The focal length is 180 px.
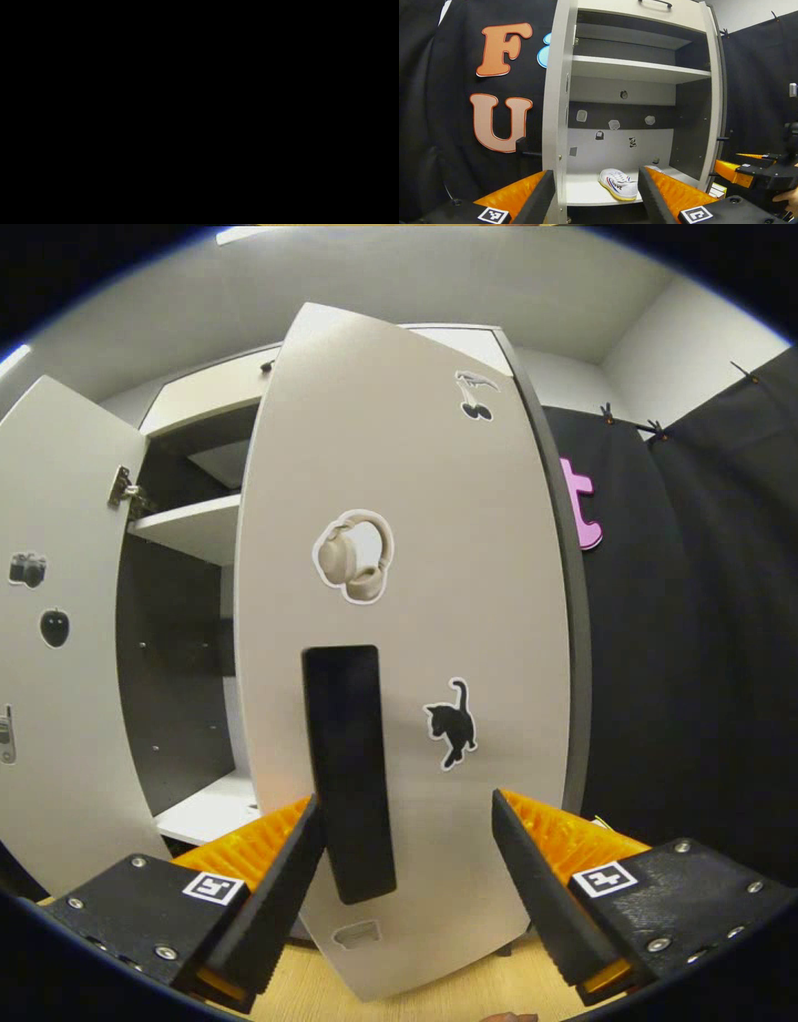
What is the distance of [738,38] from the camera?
3.458ft

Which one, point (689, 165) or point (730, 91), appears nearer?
point (689, 165)

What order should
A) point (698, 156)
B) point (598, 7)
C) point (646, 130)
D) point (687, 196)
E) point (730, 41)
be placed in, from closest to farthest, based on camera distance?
point (687, 196), point (598, 7), point (698, 156), point (646, 130), point (730, 41)

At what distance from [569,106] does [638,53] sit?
415 mm

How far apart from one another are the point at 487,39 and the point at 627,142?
2.893ft

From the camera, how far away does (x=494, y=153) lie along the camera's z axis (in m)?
0.744

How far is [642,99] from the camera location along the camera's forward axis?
2.526 feet

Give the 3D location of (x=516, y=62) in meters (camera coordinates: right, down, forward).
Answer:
(-0.387, -0.256, 0.740)

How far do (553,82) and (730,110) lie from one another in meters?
1.473

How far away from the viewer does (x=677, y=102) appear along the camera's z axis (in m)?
0.768

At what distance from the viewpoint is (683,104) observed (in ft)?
2.368

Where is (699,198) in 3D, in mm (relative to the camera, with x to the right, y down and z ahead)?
(66, 68, 92)

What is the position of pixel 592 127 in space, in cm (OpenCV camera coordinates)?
(-2.4, 7.3, 74.0)

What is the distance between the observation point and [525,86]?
0.756 metres

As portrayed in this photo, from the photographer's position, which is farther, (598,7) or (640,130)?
(640,130)

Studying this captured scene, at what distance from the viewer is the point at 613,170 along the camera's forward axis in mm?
665

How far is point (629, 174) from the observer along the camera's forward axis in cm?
70.7

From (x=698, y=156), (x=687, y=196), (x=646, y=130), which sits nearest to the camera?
(x=687, y=196)

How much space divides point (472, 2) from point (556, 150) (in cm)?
111.7

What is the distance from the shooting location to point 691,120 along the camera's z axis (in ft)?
2.179

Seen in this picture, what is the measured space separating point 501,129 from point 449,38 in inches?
25.44

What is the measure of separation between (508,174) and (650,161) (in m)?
0.698

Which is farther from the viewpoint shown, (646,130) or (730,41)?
(730,41)
